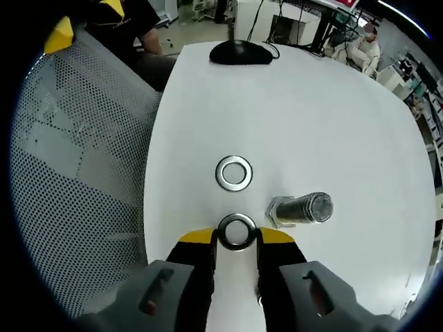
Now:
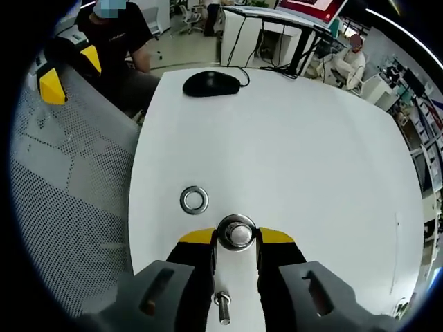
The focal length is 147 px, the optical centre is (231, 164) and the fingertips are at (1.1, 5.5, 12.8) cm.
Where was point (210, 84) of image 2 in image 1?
[240, 52]
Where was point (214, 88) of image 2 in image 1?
[244, 56]
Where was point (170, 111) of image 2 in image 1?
[196, 77]
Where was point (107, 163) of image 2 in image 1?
[122, 145]
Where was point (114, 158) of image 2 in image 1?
[128, 136]
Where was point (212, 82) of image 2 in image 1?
[242, 50]
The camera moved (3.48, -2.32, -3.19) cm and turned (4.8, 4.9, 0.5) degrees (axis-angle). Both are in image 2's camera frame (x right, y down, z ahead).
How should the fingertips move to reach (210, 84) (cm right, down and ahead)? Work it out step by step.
Match in image 1: (240, 52)
Lens distortion: too large to triangulate
Estimated depth ≈ 24.1 cm
Right of the camera ≈ -4.0 cm
Down from the camera ≈ -14.8 cm
From the fingertips = (right, down, depth) − fingertips = (-4.0, -14.8, 24.1) − (1.1, 5.5, 12.8) = (-5.1, -20.3, 11.3) cm
Is that point where the fingertips would close? no
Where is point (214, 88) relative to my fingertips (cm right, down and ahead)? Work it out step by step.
Match in image 1: (244, 56)
Lens distortion: too large to triangulate
Estimated depth ≈ 24.4 cm
Right of the camera ≈ -3.1 cm
Down from the camera ≈ -14.1 cm
From the fingertips = (right, down, depth) − fingertips = (-3.1, -14.1, 24.4) − (1.1, 5.5, 12.8) = (-4.2, -19.6, 11.6) cm
Is that point where the fingertips would close? no
